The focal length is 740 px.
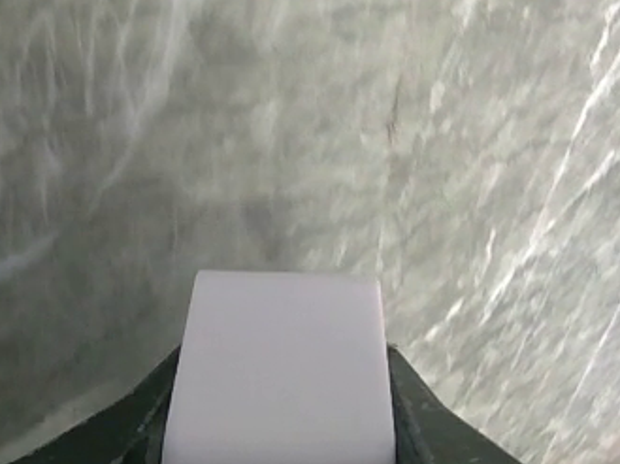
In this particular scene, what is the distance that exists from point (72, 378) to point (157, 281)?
25 mm

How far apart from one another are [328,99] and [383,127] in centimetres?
2.1

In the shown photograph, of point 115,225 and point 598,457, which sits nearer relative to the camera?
point 115,225

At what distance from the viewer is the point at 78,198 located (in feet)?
0.43

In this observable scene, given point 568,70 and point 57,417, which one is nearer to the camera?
point 57,417

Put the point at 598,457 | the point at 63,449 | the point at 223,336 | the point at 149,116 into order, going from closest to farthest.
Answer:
the point at 63,449
the point at 223,336
the point at 149,116
the point at 598,457

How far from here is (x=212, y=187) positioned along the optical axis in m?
0.15

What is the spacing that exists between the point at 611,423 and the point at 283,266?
0.28 metres

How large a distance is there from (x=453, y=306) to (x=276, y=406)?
0.449 ft

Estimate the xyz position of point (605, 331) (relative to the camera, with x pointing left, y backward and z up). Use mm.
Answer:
(-132, -324, -44)

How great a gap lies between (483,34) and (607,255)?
5.63 inches

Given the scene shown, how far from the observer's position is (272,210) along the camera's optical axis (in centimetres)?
16.4

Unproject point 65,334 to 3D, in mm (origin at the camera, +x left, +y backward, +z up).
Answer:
(47, -140, -20)

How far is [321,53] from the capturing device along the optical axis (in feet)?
0.51

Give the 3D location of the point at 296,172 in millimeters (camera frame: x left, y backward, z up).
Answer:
(3, -165, 13)

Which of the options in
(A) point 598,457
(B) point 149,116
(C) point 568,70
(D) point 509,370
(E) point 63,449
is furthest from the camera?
(A) point 598,457

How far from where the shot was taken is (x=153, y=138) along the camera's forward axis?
0.14 metres

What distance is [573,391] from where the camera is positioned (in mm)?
329

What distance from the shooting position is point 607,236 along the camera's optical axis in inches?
11.29

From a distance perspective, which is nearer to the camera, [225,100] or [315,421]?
[315,421]

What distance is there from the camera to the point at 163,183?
0.468ft

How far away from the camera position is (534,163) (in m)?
0.23

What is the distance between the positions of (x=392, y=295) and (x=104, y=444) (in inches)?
4.97
